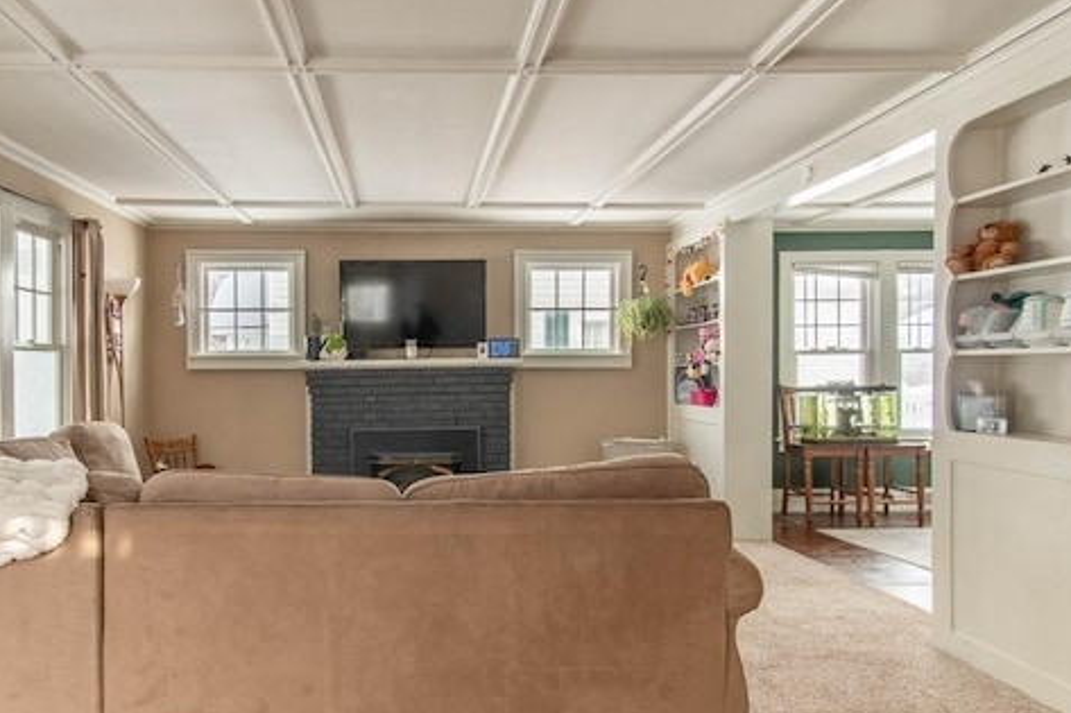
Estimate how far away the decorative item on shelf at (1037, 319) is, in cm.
313.3
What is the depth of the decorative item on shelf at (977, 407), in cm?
349.0
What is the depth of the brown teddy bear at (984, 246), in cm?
338.9
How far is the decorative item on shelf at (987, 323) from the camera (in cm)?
339.8
